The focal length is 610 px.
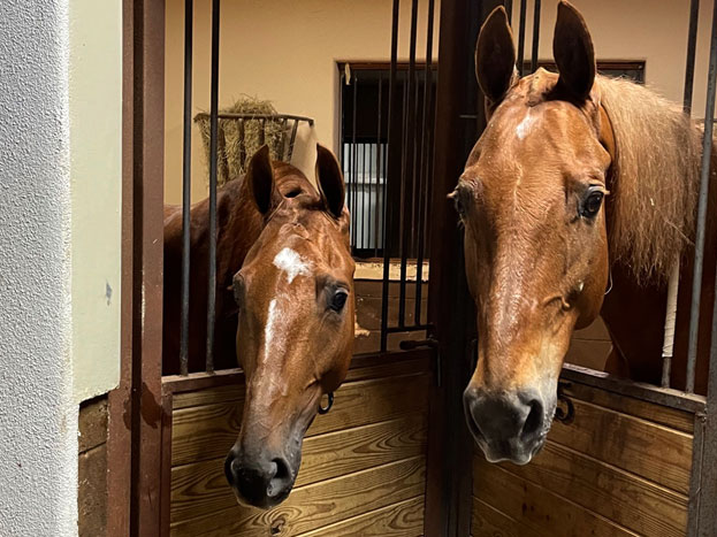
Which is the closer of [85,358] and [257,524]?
[85,358]

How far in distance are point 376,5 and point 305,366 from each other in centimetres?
276

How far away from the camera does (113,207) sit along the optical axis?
43.6 inches

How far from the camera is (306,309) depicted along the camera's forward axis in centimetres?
124

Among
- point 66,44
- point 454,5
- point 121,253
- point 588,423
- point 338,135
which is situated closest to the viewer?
point 66,44

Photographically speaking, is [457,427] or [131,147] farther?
[457,427]

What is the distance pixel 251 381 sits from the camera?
1203 millimetres

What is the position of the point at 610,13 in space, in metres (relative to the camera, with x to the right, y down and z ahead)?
(1.34, -1.36, 3.25)

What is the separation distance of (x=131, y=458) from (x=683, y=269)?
1.23 meters

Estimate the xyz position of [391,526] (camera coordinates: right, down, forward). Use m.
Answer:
(0.10, 0.74, 1.76)

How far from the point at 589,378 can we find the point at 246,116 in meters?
2.63

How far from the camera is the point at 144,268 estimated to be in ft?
3.93

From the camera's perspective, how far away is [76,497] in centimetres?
104

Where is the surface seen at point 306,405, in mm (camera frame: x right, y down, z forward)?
(-105, 277, 1240)

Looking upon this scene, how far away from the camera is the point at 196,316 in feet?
5.92

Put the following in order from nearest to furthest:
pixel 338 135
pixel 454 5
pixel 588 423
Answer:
pixel 588 423 < pixel 454 5 < pixel 338 135

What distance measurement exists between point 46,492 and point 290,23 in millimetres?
3146

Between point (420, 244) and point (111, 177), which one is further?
point (420, 244)

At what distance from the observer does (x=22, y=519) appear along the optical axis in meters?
1.01

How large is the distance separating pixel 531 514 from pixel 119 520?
0.97 metres

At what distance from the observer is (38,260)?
975mm

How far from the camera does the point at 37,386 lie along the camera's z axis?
990 millimetres

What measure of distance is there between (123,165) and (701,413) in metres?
1.16
